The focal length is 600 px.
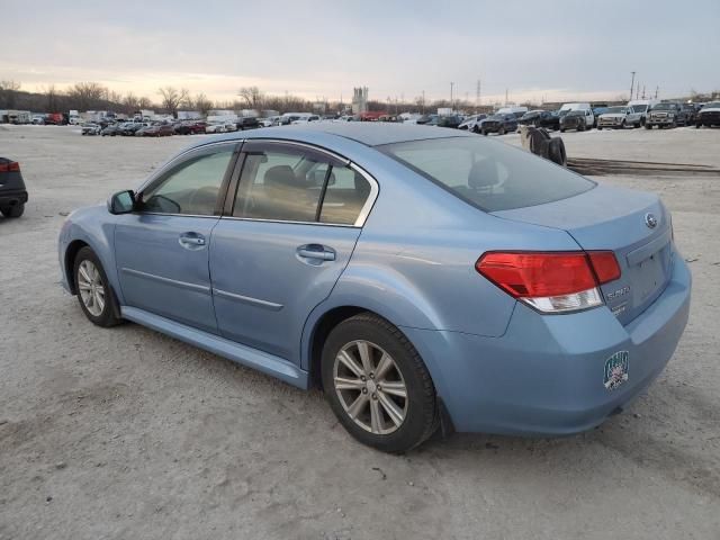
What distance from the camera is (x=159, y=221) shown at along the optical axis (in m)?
3.92

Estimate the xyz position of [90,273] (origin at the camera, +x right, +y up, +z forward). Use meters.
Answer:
(-2.10, -0.03, 4.68)

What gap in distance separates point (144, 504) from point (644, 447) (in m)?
2.36

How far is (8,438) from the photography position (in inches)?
124

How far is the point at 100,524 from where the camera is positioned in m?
2.48

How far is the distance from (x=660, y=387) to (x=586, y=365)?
1.60m

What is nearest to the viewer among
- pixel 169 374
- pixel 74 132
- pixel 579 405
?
pixel 579 405

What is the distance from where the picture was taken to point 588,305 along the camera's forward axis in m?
2.36

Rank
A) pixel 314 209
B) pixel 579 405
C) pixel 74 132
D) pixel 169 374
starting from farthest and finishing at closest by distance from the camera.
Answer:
1. pixel 74 132
2. pixel 169 374
3. pixel 314 209
4. pixel 579 405

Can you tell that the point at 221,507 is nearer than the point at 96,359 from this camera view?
Yes

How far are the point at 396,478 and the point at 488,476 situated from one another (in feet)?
1.40

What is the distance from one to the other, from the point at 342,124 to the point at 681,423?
8.12 ft

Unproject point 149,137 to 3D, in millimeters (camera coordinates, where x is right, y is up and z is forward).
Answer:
(-19163, 12009, 54656)

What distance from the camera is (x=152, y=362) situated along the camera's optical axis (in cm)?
408

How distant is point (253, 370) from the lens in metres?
3.92

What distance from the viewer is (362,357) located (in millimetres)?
2854

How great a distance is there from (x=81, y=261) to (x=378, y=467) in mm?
3138

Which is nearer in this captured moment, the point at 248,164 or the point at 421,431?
the point at 421,431

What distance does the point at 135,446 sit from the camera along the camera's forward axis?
306cm

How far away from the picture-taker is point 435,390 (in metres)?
2.64

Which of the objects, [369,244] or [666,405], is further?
[666,405]

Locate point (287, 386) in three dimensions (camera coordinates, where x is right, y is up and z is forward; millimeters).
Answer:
(-449, -721, 3725)

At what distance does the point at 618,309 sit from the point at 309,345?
4.80ft
